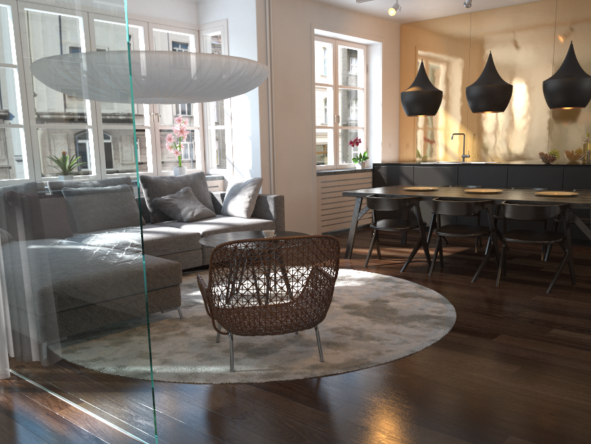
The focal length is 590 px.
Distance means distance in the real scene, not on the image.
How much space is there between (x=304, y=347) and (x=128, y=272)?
1.41 metres

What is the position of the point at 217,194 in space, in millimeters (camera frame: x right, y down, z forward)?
(-861, -300, 6531)

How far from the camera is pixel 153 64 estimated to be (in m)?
3.19

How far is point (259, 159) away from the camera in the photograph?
6578 mm

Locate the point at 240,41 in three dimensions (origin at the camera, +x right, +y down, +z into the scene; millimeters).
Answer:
(-599, -1961, 6579)

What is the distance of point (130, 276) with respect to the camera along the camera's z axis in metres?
2.21

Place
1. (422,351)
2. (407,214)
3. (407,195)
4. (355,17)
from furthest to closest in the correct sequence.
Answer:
(355,17)
(407,214)
(407,195)
(422,351)

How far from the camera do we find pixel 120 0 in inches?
80.4

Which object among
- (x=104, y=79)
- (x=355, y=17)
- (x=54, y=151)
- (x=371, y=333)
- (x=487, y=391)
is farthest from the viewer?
(x=355, y=17)

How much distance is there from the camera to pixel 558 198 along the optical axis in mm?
4843

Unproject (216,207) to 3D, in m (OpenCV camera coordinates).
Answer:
(-0.87, -0.15, 6.56)

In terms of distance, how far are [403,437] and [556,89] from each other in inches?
143

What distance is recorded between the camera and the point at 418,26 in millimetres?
8257

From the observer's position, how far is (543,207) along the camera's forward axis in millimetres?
4389

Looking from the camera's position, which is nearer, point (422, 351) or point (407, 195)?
point (422, 351)

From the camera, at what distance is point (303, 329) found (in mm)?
3019

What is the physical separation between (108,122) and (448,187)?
466cm

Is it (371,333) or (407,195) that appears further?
(407,195)

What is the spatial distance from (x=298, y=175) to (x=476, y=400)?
15.5 feet

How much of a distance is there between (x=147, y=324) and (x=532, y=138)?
6415 millimetres

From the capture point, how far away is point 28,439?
7.69 ft

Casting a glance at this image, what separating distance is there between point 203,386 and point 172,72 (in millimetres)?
1677

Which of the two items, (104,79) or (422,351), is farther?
(422,351)
